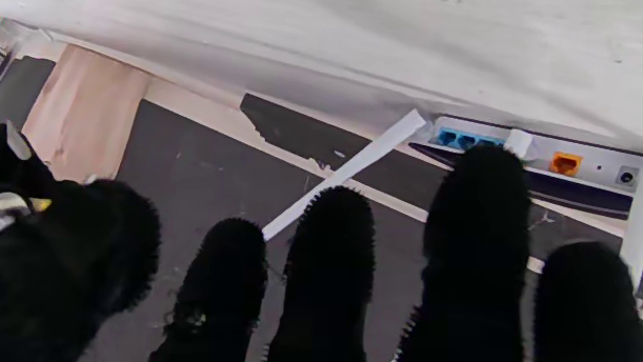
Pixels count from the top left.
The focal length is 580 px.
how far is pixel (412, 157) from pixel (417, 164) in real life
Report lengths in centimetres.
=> 1.0 cm
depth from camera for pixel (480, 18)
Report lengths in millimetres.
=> 243 mm
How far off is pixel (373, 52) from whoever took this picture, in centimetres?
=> 34.0 cm
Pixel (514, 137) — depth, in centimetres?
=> 37.9 cm
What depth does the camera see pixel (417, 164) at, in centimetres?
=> 64.7 cm
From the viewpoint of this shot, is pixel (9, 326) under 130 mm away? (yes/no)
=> yes
